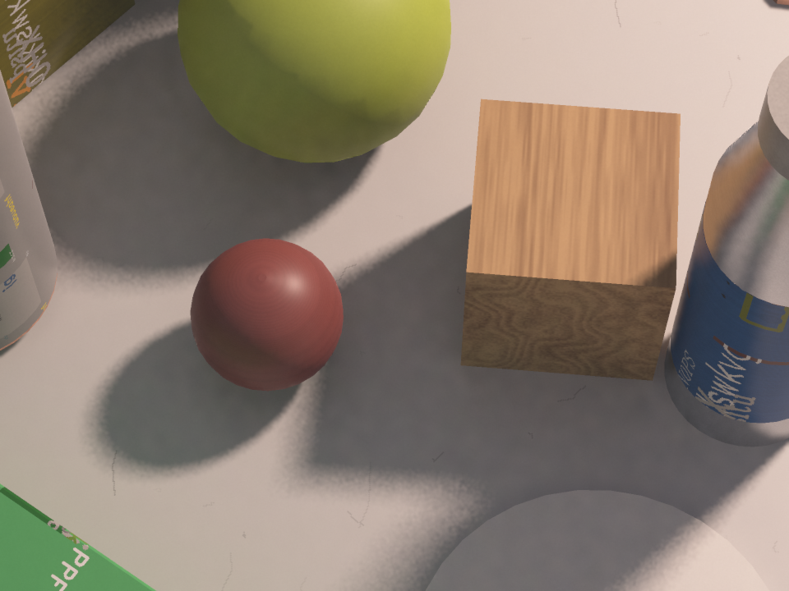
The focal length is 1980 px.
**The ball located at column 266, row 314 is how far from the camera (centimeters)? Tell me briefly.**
I'd say 49.8 cm.

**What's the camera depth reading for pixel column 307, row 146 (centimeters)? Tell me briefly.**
Approximately 52.9 cm.

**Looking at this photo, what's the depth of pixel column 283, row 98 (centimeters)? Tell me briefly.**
Roughly 51.5 cm from the viewpoint.

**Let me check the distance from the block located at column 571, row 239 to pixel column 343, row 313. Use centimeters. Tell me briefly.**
Around 6.5 cm, point to point.

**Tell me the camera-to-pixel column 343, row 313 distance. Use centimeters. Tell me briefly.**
Around 51.7 cm.

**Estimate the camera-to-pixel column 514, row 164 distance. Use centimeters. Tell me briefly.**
50.3 cm or so.

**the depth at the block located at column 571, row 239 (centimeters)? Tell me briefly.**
Its depth is about 49.2 cm.

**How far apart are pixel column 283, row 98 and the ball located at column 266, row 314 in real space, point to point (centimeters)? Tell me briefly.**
About 5.9 cm, straight-line.

